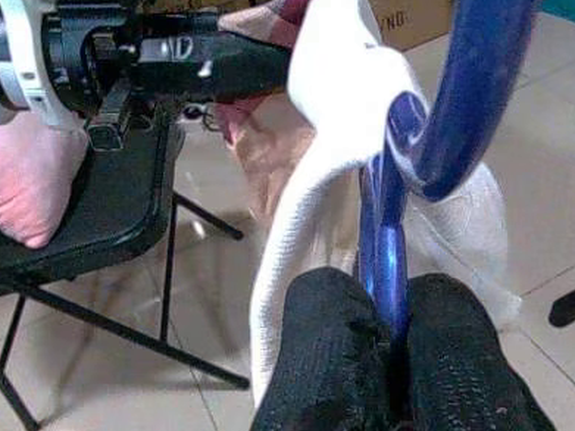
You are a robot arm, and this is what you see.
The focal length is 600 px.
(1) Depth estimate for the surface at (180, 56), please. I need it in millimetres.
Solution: Maybe 264 mm.
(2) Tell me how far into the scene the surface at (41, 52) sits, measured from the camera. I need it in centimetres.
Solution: 27.1 cm or so.
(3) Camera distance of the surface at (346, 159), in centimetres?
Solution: About 11.4 cm.
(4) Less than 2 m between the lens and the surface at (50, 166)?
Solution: Yes
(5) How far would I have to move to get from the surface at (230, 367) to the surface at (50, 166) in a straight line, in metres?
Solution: Just about 0.461 m.
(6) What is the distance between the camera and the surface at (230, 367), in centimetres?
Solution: Maybe 109.2 cm.
